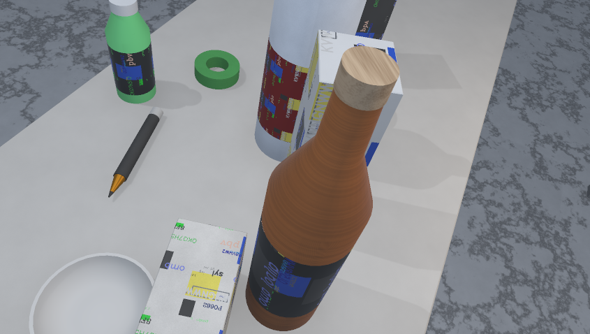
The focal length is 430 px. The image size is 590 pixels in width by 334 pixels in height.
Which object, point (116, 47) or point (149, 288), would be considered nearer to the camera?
point (149, 288)

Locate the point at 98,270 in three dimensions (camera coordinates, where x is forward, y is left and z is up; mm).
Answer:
(420, 191, -101)

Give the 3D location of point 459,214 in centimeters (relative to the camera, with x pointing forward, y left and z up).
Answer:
(166.6, -63.5, -18.1)

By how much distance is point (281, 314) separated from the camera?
1.278 ft

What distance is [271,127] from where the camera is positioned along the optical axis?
20.37 inches

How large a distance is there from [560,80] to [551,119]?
0.369 metres

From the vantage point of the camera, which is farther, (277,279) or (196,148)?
(196,148)

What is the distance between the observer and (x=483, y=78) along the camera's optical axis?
745 millimetres

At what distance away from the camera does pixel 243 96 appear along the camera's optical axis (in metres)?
0.618

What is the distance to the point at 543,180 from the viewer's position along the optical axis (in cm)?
185.7

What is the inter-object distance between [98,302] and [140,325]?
0.365 ft

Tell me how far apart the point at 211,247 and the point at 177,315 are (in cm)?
6.2

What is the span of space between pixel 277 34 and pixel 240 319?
0.284m

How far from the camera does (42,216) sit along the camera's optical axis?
0.457 m

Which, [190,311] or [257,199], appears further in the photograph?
[257,199]

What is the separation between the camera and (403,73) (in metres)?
0.716

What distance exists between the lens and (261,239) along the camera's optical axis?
331mm
